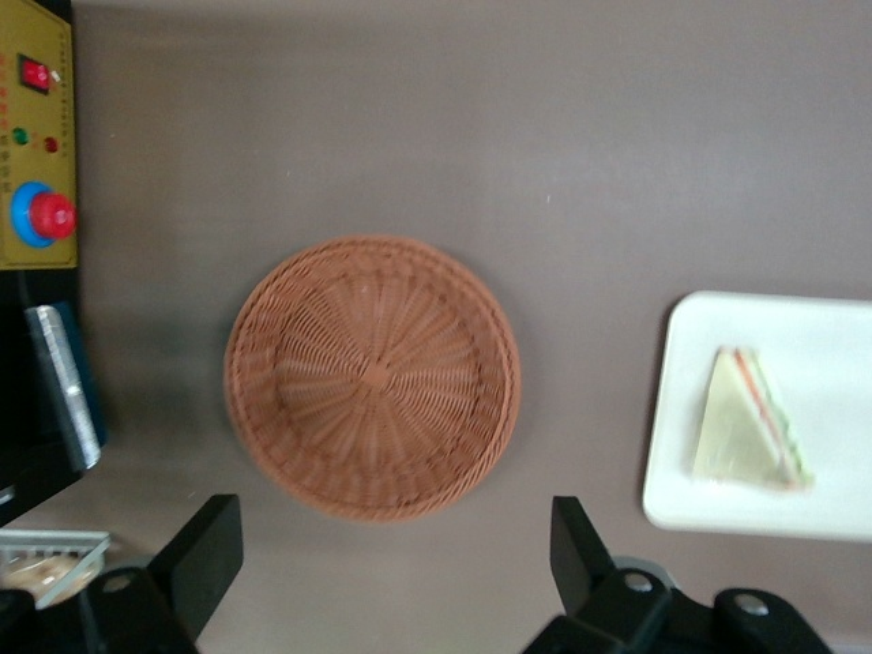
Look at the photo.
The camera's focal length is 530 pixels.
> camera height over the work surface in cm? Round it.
56 cm.
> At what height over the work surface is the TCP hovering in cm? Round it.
41 cm.
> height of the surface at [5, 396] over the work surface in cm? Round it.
13 cm.
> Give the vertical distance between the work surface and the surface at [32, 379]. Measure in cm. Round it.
9 cm.
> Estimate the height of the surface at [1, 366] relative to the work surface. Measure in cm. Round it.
13 cm.
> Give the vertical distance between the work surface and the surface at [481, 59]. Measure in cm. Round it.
0 cm.
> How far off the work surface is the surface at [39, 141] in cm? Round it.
6 cm.
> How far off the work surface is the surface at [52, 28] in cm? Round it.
4 cm.
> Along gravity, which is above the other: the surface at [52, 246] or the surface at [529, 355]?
The surface at [52, 246].
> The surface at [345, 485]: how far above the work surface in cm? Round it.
3 cm.
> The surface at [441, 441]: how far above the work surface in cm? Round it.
2 cm.
